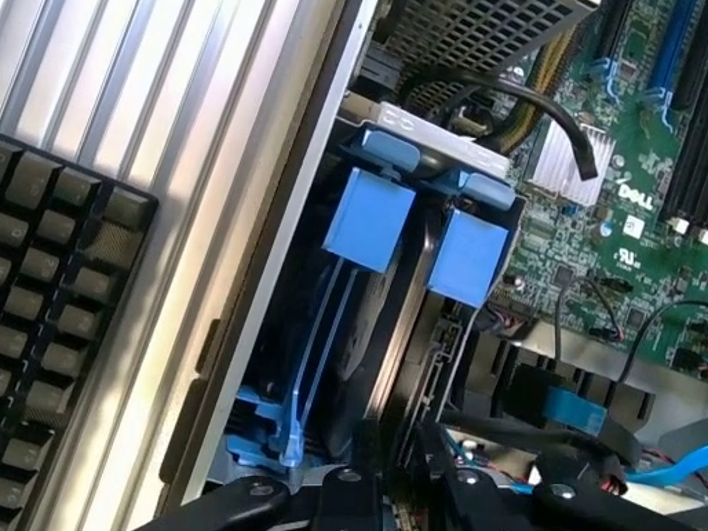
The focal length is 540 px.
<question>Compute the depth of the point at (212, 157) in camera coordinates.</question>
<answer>Approximately 29.9 cm.</answer>
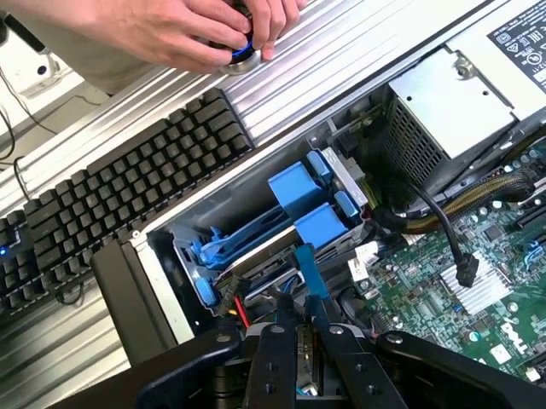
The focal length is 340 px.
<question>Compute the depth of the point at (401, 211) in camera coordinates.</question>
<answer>Approximately 34.2 cm.</answer>
